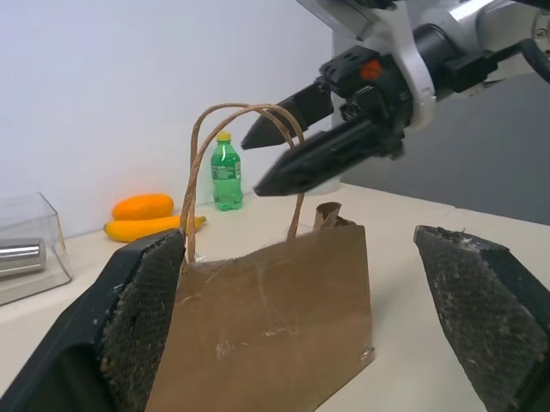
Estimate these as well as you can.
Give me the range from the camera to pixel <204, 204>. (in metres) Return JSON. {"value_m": 0.768}
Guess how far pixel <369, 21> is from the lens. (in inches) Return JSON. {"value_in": 7.3}
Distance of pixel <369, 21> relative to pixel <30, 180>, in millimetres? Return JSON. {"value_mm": 600}
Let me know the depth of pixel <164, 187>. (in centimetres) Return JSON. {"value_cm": 70.7}
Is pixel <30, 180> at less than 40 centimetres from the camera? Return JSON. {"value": false}
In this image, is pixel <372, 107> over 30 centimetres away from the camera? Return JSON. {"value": false}
